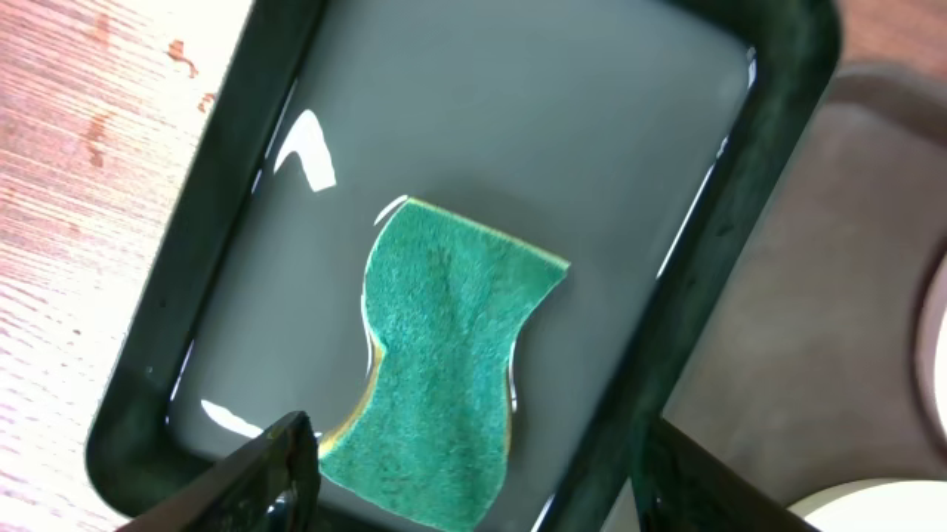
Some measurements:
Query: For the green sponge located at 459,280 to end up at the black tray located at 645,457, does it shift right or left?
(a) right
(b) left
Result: a
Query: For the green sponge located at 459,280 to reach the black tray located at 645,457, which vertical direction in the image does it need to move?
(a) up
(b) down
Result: b
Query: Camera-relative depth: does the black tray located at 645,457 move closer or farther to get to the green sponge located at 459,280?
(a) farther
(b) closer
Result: a
